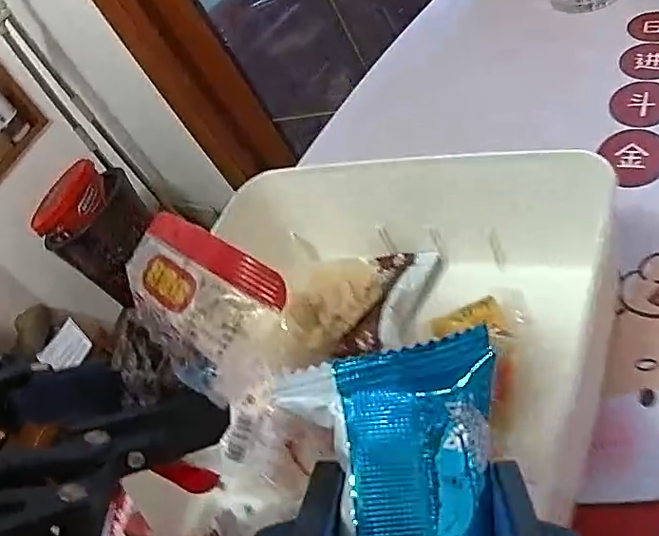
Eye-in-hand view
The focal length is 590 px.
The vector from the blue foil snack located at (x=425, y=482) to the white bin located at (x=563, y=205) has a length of 227 mm.
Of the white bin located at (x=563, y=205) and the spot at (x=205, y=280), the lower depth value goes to the spot at (x=205, y=280).
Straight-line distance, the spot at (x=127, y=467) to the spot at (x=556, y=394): 218 mm.
